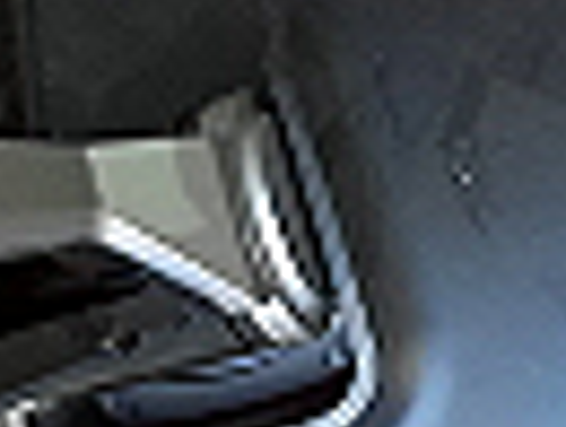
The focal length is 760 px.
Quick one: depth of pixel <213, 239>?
Roughly 0.303 m.
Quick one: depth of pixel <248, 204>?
Roughly 0.328 m.
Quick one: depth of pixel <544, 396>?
Roughly 0.366 m.
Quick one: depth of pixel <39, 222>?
Roughly 0.225 m.
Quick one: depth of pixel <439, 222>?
Roughly 0.386 m.
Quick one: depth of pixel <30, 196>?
Roughly 0.222 m.
